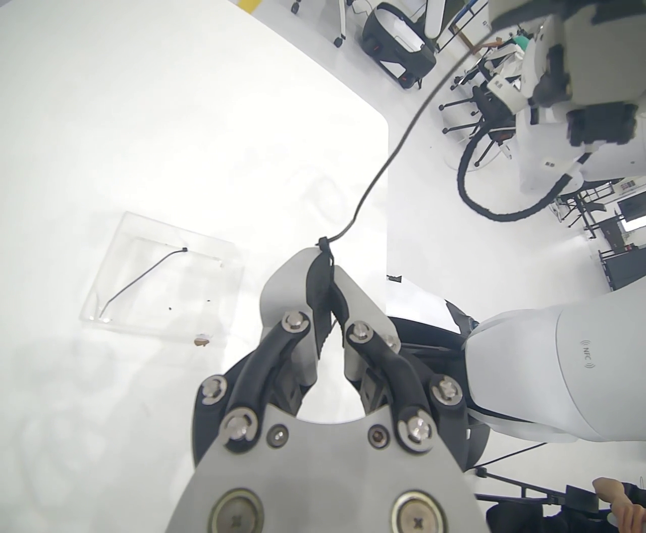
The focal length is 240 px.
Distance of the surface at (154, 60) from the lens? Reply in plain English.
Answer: Along the camera's viewing axis, the surface at (154, 60) is 291 mm out.
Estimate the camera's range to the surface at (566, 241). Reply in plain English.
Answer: Relative to the camera, the surface at (566, 241) sits at a depth of 3151 mm.
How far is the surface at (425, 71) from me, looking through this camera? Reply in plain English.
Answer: The estimated depth of the surface at (425, 71) from the camera is 1957 mm.
